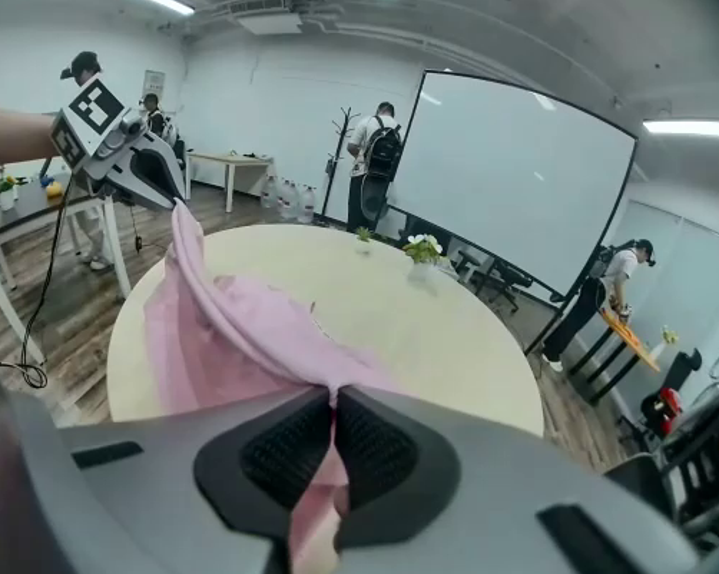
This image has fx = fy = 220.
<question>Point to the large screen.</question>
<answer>x=522, y=176</answer>
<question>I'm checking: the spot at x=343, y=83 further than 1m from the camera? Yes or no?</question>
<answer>yes</answer>
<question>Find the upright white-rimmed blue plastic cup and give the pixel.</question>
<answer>upright white-rimmed blue plastic cup not found</answer>
